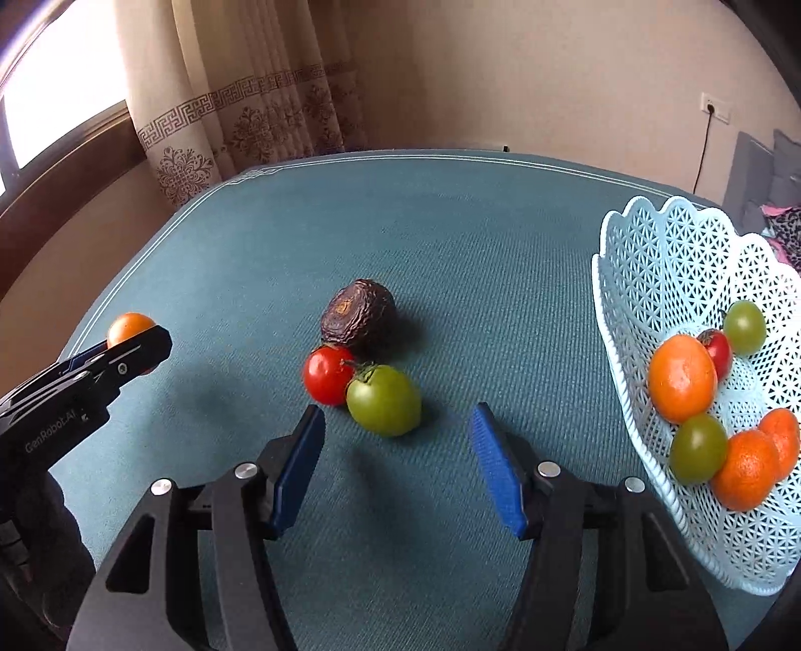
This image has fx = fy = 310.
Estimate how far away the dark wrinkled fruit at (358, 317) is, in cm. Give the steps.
Actual size ≈ 3.5 cm
Endpoints: (341, 346), (378, 283)
Size in the image = √((378 − 341)² + (346 − 283)²) = 73 px
Depth = focal length × actual size ÷ size in the image = 310 × 3.5 ÷ 73 = 14.9 cm
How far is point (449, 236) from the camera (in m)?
0.214
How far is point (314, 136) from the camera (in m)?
0.827
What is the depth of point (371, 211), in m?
0.252
